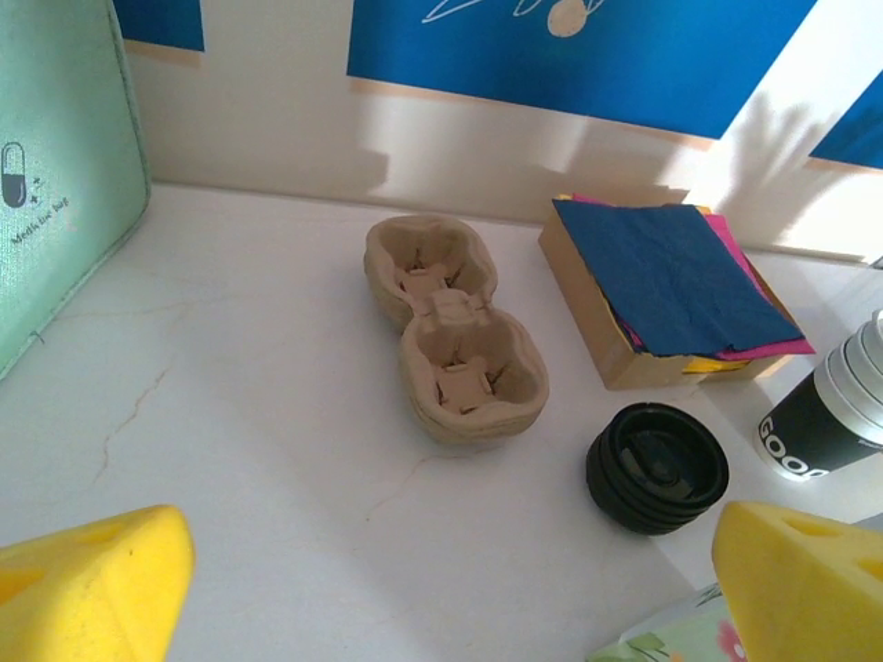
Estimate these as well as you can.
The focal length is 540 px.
Prompt: How do I get my jaws over to the mint green pouch at (75, 179)? Need all three directions.
(1) 268 millimeters to the right; 2 millimeters up; 323 millimeters forward
(2) 268 millimeters to the left; 2 millimeters up; 323 millimeters forward
Response: (2)

Prompt: Fingertips to the cardboard box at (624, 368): how far?
(1) 416 millimeters
(2) 891 millimeters
Response: (1)

Prompt: From the tips of the fingers, how far is it to the brown pulp cup carrier?
(1) 356 millimeters
(2) 165 millimeters
Response: (1)

